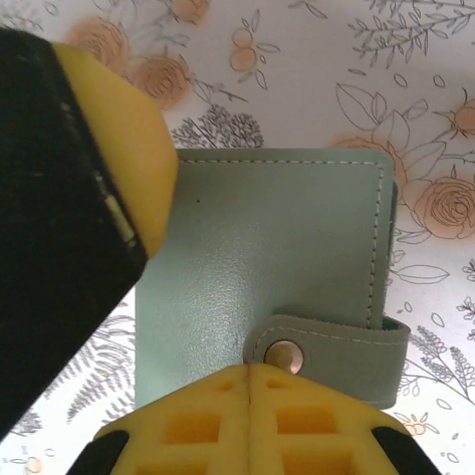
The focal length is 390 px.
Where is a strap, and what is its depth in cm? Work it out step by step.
Pixel: (358, 362)
Opposite edges: (263, 321), (401, 369)
Apparent size = sqrt((401 - 263)^2 + (369 - 321)^2) = 146 px
True size: about 3.8 cm
Distance = focal length * true size / apparent size = 390 * 3.8 / 146 = 10.2 cm
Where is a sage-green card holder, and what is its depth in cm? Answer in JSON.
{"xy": [273, 256], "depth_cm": 10.3}
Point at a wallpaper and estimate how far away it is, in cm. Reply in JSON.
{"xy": [440, 80], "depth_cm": 16.5}
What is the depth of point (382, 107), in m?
0.171
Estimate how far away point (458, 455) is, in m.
0.168
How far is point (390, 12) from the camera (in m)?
0.169
